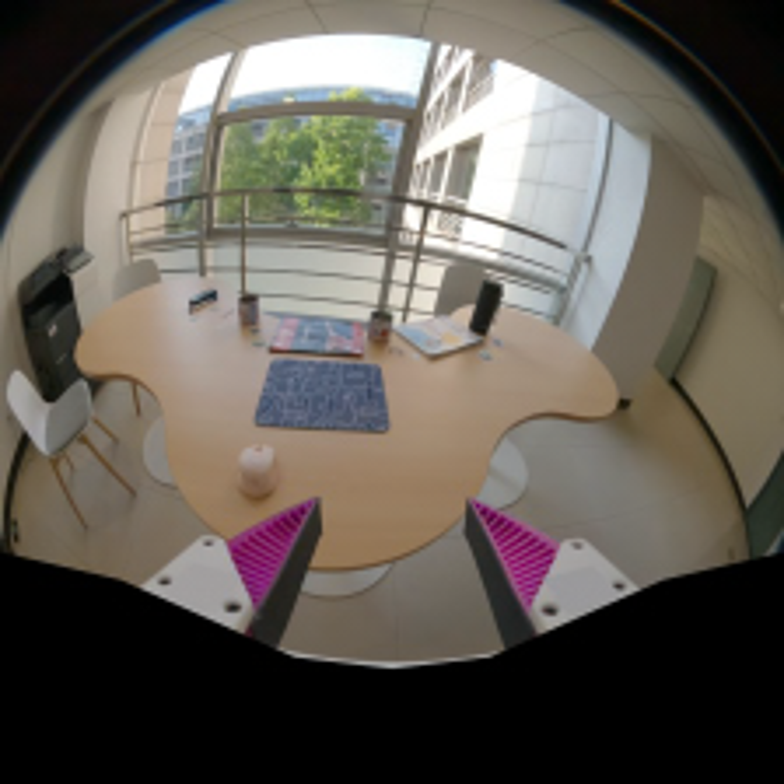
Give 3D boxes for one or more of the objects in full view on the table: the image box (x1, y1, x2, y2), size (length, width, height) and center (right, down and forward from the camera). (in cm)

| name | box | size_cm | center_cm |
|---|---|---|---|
| pale pink round object | [238, 444, 276, 497] | [9.8, 6.6, 4.1] | [-24.5, 14.1, 50.9] |

